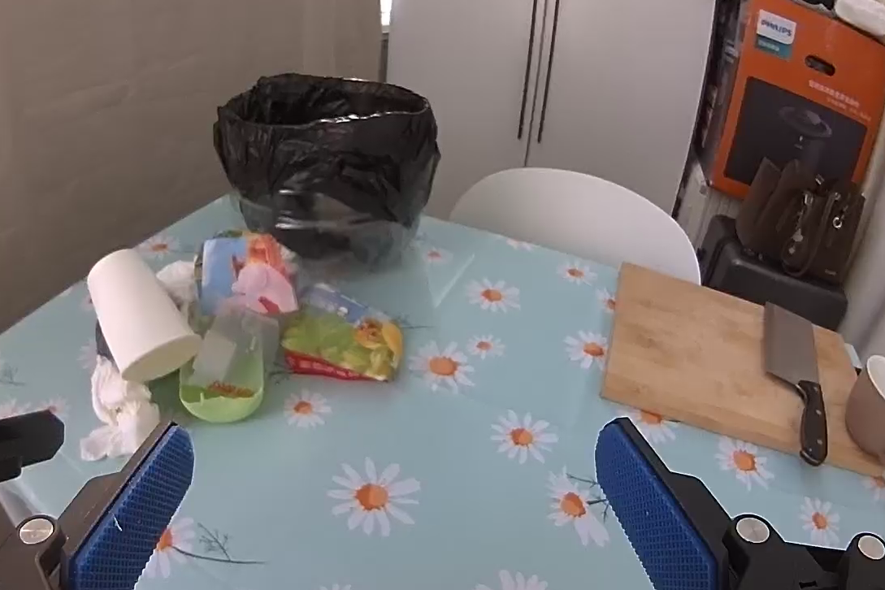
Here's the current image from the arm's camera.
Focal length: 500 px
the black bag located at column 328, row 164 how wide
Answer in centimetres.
23.7
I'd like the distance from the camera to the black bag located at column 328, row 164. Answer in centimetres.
45.8
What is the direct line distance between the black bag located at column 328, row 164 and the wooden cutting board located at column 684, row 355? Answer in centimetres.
40.7
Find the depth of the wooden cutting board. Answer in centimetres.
44.9
